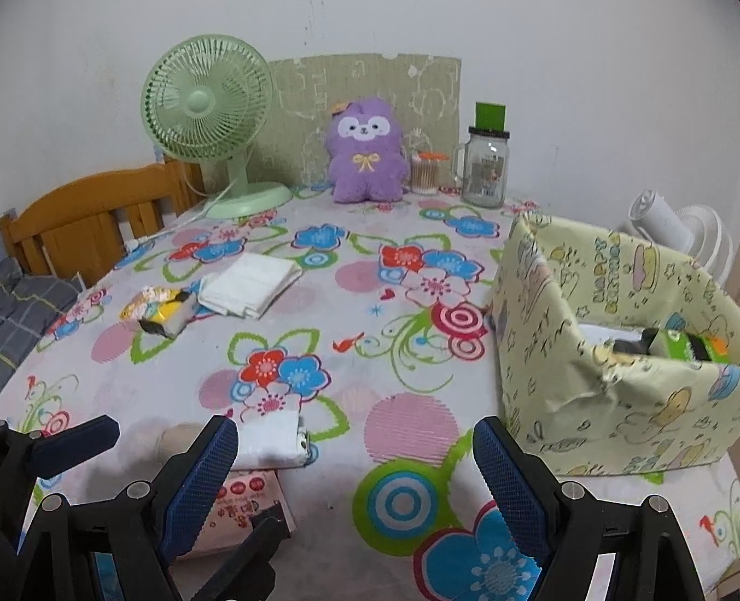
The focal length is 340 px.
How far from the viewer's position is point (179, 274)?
0.373 metres

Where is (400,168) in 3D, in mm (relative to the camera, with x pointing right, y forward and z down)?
(54, 558, -232)

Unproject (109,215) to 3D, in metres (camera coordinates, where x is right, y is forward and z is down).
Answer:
(-0.688, 0.682, -0.248)

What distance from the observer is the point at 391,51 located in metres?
0.533

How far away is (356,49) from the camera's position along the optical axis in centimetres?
53.3

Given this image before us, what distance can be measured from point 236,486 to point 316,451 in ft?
0.174

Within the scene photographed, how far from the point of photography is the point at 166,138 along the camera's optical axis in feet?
1.396

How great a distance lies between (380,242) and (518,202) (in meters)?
0.363

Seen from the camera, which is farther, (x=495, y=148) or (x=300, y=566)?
(x=495, y=148)

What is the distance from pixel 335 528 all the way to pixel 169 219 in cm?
82.4

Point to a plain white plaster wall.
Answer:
(84, 65)

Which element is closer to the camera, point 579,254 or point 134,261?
point 579,254

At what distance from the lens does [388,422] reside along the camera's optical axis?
20.0cm

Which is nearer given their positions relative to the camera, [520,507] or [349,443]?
[520,507]

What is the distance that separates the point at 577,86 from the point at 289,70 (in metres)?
0.612

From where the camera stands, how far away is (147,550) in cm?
4.4

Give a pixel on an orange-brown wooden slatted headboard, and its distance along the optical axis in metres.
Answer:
(89,218), 0.675 metres

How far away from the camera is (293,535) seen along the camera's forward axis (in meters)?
0.137

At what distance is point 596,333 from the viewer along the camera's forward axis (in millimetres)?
250
